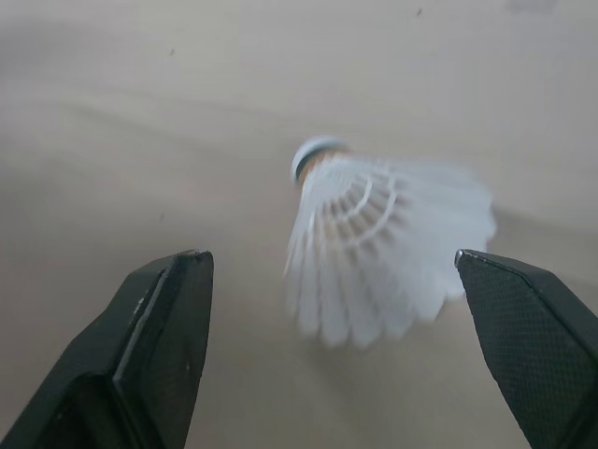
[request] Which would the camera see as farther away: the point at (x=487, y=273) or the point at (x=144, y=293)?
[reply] point at (x=487, y=273)
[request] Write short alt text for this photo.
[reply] A white shuttlecock lies on a plain, pale surface between two dark gripper fingers.
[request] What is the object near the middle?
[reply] A shuttlecock
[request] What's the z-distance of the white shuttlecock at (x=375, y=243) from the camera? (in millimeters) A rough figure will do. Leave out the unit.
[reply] 157
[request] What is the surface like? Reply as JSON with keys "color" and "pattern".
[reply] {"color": "greyish beige", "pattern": "mostly plain"}
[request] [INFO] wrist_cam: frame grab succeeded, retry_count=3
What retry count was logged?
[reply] 3 retries
